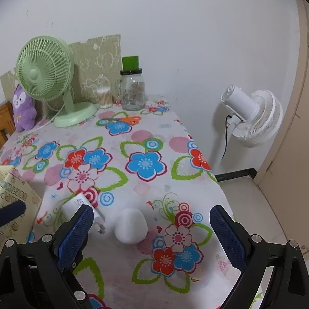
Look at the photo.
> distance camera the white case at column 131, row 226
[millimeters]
Somewhere near 183 mm.
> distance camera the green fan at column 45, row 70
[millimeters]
Somewhere near 272 mm.
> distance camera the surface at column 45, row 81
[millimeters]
Somewhere near 295 mm.
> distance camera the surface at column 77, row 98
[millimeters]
Somewhere near 548 mm.
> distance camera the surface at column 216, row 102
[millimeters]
Somewhere near 676 mm.
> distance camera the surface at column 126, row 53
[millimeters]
Somewhere near 477 mm.
